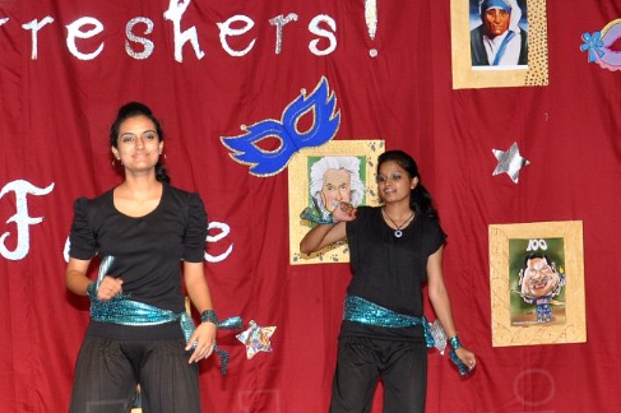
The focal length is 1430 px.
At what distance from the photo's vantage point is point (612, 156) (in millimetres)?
6680

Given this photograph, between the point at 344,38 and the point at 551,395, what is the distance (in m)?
1.92

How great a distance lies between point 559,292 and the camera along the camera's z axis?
6.62 m

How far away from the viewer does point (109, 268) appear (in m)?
4.75

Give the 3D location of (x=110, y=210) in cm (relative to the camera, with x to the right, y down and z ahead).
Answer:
(-67, 2, 479)

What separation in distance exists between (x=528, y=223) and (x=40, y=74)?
7.64 ft

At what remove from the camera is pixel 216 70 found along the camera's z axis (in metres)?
6.53

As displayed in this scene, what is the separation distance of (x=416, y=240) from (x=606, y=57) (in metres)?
1.50

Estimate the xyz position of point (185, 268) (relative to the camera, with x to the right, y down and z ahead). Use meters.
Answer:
(-0.43, 0.21, 4.92)

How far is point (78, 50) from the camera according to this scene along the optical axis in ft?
21.2

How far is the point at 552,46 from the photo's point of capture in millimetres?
6678

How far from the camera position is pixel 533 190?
6.65 meters

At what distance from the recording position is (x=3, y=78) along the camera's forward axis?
642cm

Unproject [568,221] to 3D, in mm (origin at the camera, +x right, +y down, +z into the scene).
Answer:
(1204, 69, 6650)

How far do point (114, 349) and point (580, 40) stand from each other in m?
3.01

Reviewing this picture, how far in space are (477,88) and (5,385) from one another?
2.54m

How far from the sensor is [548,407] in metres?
6.62

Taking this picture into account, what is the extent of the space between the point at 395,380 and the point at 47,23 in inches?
88.6
